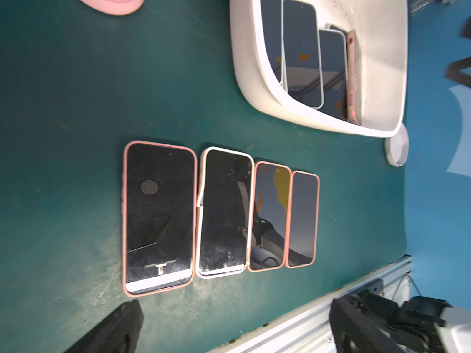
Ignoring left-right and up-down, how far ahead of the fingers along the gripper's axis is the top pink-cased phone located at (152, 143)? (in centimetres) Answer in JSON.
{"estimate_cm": 14.2}

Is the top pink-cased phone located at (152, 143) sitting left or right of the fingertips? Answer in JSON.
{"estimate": "left"}

